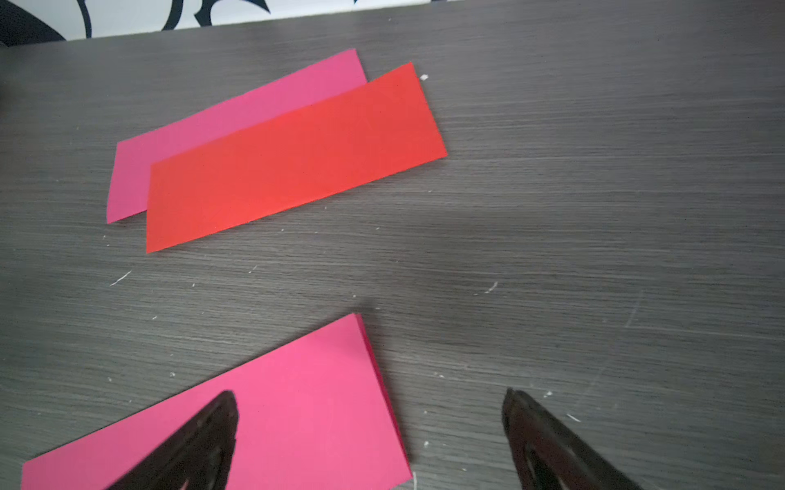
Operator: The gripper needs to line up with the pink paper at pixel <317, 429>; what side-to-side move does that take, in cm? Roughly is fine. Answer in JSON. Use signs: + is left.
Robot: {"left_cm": 4}
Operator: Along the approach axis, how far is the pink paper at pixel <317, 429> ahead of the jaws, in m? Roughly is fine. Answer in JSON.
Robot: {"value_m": 0.06}
